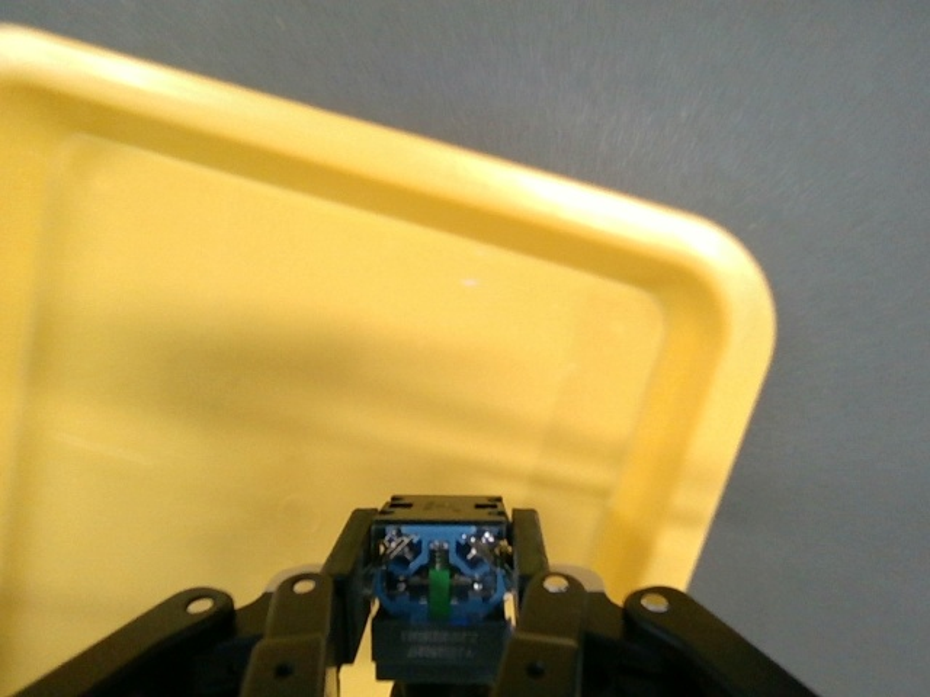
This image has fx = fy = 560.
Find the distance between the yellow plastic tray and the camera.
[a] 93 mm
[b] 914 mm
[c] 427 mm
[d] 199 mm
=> [d] 199 mm
